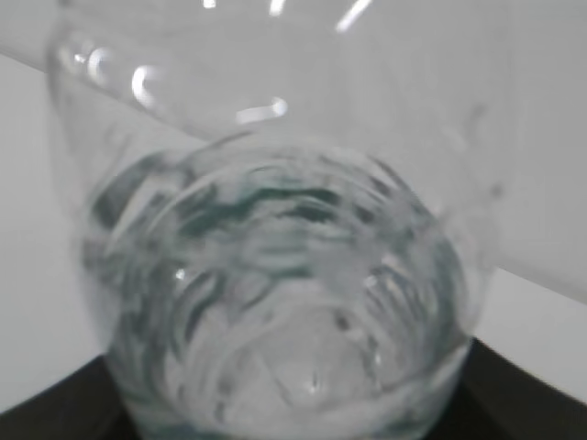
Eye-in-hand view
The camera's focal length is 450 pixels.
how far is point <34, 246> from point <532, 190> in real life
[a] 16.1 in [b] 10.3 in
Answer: a
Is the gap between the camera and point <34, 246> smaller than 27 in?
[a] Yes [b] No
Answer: a
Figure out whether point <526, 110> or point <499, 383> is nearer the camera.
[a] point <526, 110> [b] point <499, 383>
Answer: b
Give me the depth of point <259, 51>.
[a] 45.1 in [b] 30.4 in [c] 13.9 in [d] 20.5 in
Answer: c
